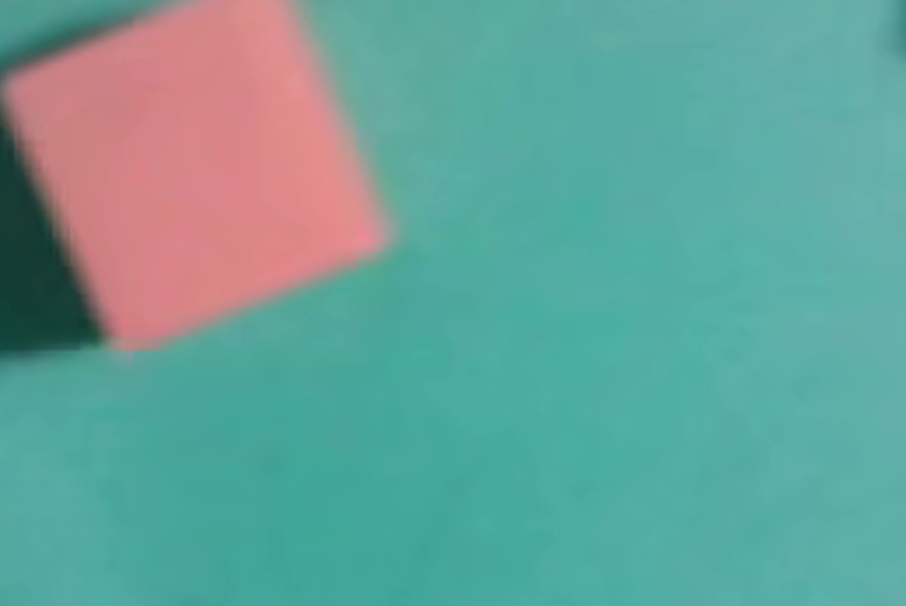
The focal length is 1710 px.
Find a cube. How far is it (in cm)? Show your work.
Location: (190, 148)
Endpoints: (136, 23), (252, 301)
Span in the image = sqrt((252 - 136)^2 + (301 - 23)^2) = 301 px
Physical span: about 2.9 cm
Distance from the camera = focal length * physical span / span in the image = 1710 * 2.9 / 301 = 16.5 cm
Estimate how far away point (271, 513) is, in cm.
20.0
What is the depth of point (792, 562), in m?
0.199
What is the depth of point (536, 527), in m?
0.200
